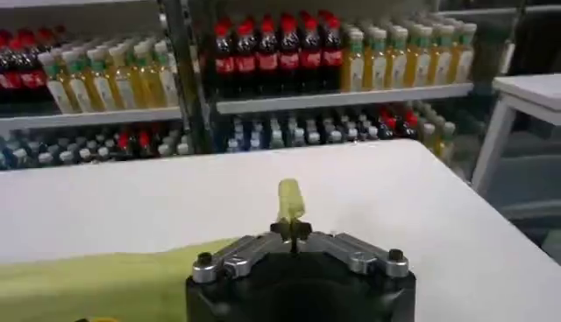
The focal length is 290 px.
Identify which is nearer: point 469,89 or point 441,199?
point 441,199

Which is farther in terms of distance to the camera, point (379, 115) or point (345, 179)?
point (379, 115)

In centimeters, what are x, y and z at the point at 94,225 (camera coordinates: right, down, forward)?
(-24.4, 7.6, 37.0)

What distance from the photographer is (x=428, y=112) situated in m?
1.18

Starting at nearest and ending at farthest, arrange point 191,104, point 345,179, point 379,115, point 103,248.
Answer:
point 103,248 → point 345,179 → point 191,104 → point 379,115

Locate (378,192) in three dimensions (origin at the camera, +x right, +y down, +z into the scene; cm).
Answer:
(13.0, 3.5, 40.2)

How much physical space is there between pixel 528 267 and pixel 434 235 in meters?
0.09

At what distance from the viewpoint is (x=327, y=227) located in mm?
346

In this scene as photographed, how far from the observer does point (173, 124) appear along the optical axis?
47.00 inches

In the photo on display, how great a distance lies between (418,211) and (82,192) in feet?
1.57

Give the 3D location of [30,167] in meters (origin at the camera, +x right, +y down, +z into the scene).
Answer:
(-0.924, 0.003, 1.045)

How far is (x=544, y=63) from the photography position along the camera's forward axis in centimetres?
178.7

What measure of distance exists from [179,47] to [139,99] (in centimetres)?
27.7

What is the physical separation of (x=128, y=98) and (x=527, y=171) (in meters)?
2.11

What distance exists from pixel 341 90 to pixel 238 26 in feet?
1.29

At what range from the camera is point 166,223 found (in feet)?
1.20

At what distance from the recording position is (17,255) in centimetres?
32.9

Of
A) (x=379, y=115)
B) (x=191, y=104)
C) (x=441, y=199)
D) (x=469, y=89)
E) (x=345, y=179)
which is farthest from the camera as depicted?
(x=379, y=115)

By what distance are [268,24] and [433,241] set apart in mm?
821

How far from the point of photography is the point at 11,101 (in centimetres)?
95.0

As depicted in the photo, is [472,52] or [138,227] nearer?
[138,227]

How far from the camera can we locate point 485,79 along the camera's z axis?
0.94m

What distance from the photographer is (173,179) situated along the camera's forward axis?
0.46m
